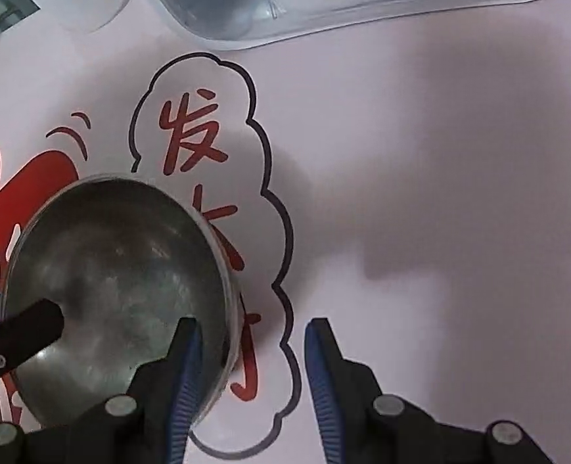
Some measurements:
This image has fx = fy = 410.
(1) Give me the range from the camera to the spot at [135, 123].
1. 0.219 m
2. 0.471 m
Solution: 1. 0.219 m
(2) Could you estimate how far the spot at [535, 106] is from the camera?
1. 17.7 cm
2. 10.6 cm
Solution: 1. 17.7 cm
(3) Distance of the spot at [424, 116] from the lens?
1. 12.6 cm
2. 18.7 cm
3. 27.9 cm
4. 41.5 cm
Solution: 2. 18.7 cm
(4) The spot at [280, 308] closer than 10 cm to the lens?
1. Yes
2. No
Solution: 2. No
